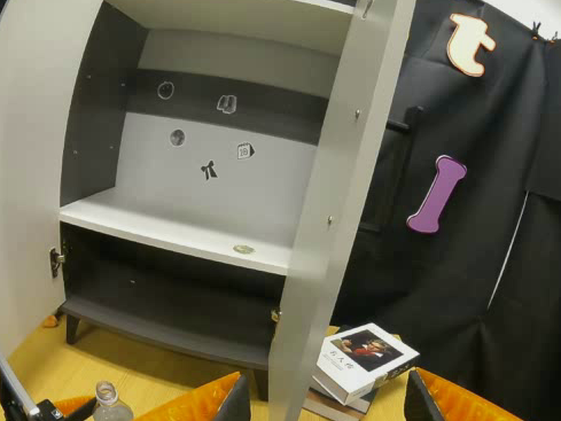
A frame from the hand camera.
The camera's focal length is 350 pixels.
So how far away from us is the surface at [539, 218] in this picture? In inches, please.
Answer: 34.7 in
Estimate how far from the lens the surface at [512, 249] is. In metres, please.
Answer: 0.977 m
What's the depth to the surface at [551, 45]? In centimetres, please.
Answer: 78.8 cm
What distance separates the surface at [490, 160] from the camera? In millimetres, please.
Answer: 941 mm
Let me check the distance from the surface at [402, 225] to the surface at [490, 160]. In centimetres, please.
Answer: 38.7 cm
